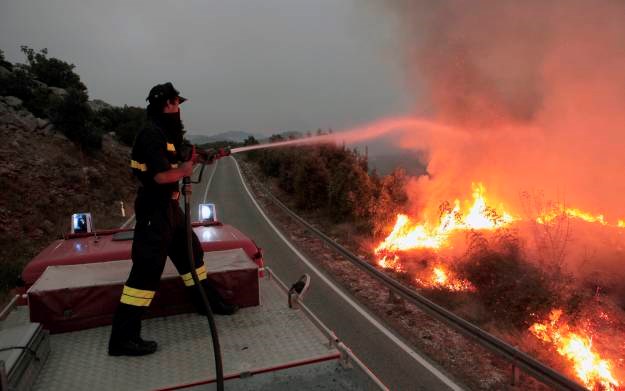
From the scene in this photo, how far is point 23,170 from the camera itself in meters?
14.8

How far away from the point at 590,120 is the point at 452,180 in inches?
183

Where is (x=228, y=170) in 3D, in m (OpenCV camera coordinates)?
(-7.42, -2.21, 35.97)

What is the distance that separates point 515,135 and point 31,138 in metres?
19.6

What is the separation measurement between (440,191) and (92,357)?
39.3 feet

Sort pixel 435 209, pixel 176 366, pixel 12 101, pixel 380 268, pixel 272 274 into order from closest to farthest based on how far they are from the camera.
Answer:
pixel 176 366, pixel 272 274, pixel 380 268, pixel 435 209, pixel 12 101

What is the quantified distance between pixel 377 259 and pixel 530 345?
14.7 ft

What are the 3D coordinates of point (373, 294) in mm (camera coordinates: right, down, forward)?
(1143, 1856, 7633)

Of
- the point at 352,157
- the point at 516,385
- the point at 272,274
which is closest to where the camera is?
the point at 272,274

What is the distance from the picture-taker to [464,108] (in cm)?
1415

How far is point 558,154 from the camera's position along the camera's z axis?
1352 cm

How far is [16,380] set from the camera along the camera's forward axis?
1971 mm

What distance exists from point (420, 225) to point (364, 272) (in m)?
3.16

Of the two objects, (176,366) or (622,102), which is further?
(622,102)

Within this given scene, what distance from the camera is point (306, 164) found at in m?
16.6

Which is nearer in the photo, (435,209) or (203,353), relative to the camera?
(203,353)

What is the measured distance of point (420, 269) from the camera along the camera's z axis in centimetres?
925

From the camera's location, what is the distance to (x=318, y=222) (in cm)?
1455

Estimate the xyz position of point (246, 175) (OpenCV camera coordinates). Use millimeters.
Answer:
(-5078, -1539, 31328)

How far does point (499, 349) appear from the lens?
4.81 meters

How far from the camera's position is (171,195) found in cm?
312

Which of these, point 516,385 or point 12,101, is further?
point 12,101

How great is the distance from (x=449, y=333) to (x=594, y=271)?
5.42 metres
